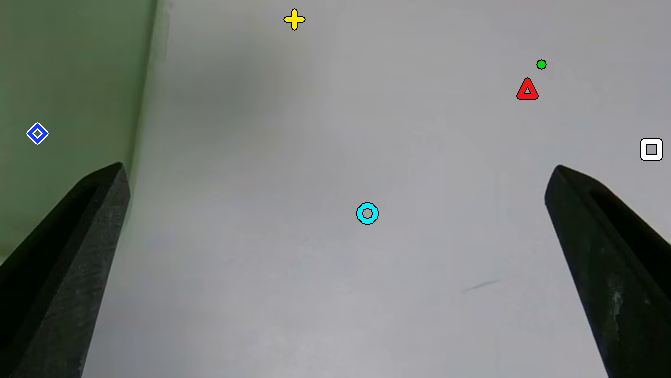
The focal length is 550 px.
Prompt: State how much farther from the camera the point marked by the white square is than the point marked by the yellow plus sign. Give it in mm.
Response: approx. 53 millimetres

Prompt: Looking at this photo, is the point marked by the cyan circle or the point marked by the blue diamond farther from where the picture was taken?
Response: the point marked by the cyan circle

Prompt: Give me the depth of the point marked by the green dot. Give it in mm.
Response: approx. 331 millimetres

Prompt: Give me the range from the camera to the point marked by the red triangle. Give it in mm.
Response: approx. 329 millimetres

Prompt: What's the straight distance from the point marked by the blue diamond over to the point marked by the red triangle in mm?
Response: approx. 267 millimetres

